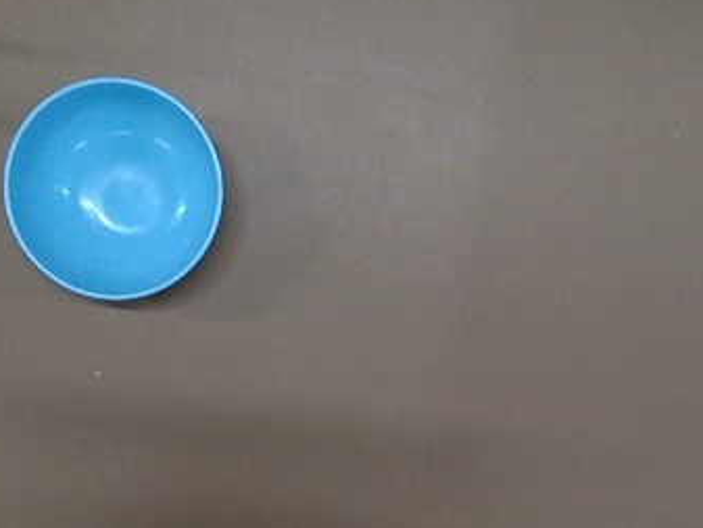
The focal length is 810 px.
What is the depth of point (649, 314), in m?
0.56
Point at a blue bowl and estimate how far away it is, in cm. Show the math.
Position in the image: (111, 176)
Endpoints: (113, 78), (113, 299)
Size in pixels = 299 - 78 = 221 px
Real size ≈ 13.6 cm
Depth = focal length × real size / size in pixels = 810 × 13.6 / 221 = 49.8 cm
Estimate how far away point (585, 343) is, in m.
0.56
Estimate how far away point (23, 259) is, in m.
0.55
